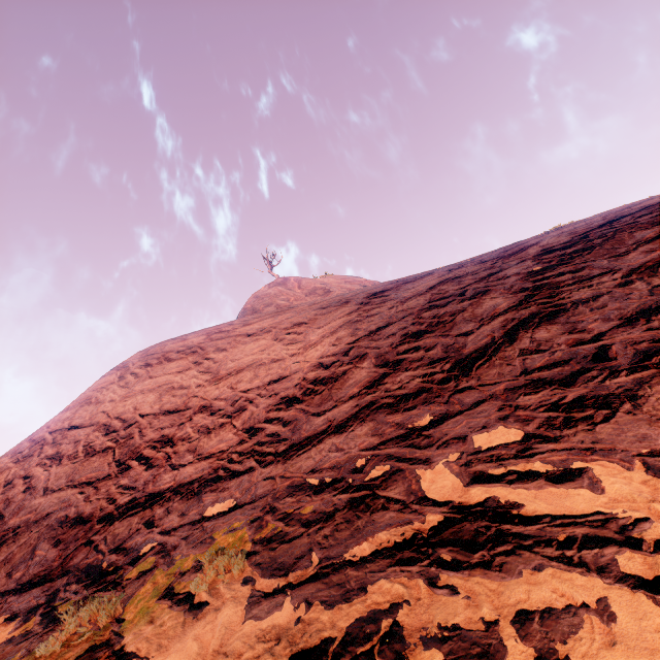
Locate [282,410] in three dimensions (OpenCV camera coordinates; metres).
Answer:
(-1.00, 1.69, 6.87)

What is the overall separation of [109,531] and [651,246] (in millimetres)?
9979

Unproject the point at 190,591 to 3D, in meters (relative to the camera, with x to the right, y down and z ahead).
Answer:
(-1.24, 2.32, 2.93)

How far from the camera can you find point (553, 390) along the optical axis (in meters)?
3.63

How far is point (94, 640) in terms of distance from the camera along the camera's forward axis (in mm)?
2775

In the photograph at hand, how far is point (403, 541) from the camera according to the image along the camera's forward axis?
7.97 ft

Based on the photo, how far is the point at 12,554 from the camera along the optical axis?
546 centimetres

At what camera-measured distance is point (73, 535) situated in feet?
17.5

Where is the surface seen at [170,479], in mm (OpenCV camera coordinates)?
(-2897, 2709, 6000)

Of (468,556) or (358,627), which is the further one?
(468,556)

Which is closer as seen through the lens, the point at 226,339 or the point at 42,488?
the point at 42,488

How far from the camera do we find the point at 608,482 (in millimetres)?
2170

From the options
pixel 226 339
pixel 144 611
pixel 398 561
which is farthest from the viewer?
pixel 226 339

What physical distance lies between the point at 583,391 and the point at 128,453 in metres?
8.45

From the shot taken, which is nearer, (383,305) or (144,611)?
(144,611)

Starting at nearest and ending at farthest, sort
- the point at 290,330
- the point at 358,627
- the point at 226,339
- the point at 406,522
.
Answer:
1. the point at 358,627
2. the point at 406,522
3. the point at 290,330
4. the point at 226,339

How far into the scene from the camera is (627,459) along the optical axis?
91.9 inches

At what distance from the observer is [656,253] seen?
5.34 m

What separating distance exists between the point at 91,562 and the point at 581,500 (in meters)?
5.84

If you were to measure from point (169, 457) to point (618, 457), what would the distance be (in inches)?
281

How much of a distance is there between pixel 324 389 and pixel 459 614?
5.25 metres

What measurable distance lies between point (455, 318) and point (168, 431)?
6995 millimetres

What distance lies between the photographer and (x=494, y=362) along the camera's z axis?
15.7 ft
